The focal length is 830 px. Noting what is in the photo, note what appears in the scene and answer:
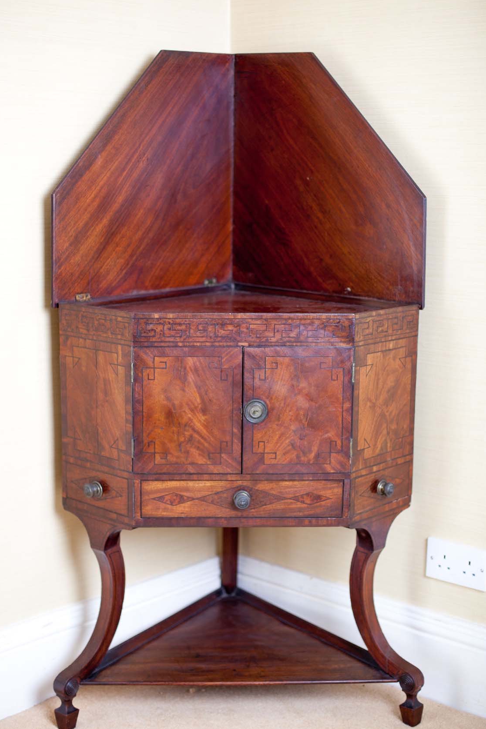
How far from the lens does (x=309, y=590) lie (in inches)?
87.0

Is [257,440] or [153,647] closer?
[257,440]

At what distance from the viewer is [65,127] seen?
182 centimetres

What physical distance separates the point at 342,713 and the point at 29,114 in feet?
4.89

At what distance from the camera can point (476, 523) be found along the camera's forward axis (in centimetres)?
189

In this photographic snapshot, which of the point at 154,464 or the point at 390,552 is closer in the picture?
the point at 154,464

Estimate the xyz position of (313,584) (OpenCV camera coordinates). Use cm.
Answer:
(19, 58, 220)

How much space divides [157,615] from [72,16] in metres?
1.48

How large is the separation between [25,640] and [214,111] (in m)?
1.33

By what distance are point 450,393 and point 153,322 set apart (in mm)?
719

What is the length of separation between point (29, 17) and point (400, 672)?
1.61 metres

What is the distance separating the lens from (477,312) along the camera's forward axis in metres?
1.84

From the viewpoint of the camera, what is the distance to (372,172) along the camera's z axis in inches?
72.9

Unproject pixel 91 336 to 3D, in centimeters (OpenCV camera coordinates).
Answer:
(-31, -6, 171)

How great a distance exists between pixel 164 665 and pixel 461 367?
3.16 ft

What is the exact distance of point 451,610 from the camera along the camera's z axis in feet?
6.42

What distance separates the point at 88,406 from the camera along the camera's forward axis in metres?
1.74

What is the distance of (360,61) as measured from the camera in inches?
75.7

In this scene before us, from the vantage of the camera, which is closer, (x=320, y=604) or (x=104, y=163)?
(x=104, y=163)

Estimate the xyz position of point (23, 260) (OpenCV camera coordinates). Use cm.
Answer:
(-47, -22, 179)

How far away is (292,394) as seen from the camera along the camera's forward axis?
1654 mm
